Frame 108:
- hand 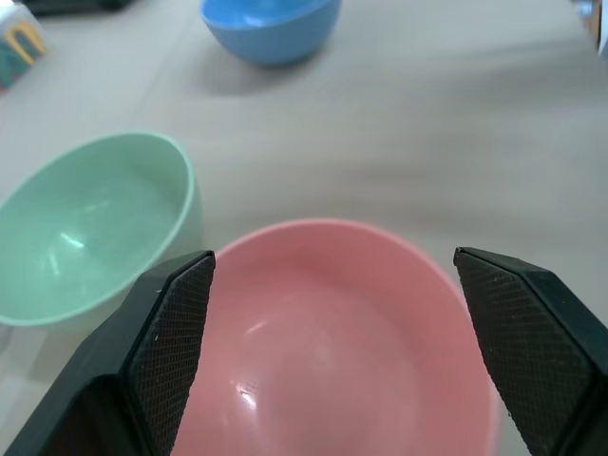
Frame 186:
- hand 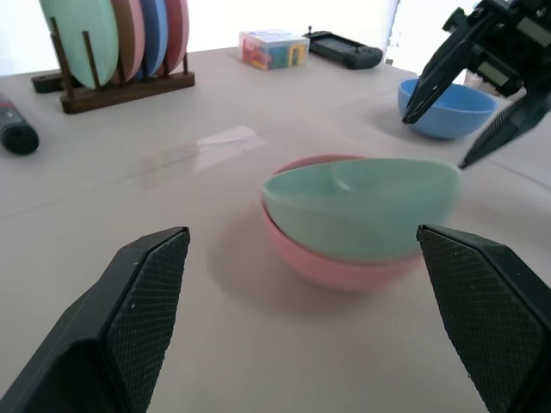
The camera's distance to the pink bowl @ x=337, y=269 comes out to 20.8 cm.
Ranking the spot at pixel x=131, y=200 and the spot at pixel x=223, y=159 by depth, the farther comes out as the spot at pixel x=223, y=159.
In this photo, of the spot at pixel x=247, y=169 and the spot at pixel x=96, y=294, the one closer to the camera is the spot at pixel x=96, y=294.
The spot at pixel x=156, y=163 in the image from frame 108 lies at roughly 25.2 cm from the camera.
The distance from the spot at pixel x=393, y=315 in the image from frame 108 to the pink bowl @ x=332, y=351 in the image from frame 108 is 3.6 cm.
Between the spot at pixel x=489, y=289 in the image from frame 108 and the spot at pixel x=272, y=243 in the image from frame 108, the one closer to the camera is the spot at pixel x=489, y=289 in the image from frame 108.
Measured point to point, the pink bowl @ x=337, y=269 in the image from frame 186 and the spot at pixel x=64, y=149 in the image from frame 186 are 35.9 cm apart.
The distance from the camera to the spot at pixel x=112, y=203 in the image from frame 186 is 32.1 cm.
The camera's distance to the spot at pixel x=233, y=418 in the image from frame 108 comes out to 18.4 cm.
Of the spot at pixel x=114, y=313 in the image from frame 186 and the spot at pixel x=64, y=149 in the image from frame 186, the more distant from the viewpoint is the spot at pixel x=64, y=149 in the image from frame 186.
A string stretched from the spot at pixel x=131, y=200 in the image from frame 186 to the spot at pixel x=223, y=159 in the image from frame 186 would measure 11.7 cm.
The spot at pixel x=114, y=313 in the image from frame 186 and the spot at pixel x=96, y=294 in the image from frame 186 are 0.7 cm apart.
